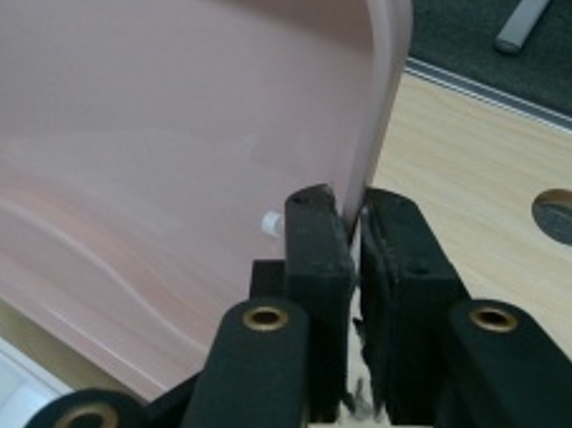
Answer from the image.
how far away is the lid located at (76, 86) from the camera in this shot
(Unit: inches) No need to be exact. Spell it out. eight inches
how far away is the surface at (434, 270) from the camera in this shot
(Unit: inches) No need to be exact. Spell it out. three inches
how far away is the surface at (270, 139) from the camera in this shot
(Unit: inches) No need to be exact. Spell it out. seven inches
how far away is the surface at (23, 1) from the camera in this shot
(Unit: inches) No need to be exact. Spell it out. eight inches
how far away is the surface at (149, 33) from the camera in this shot
(Unit: inches) No need to be exact. Spell it out. seven inches
how far away is the surface at (570, 300) from the camera in this shot
(Unit: inches) No need to be exact. Spell it out. fourteen inches
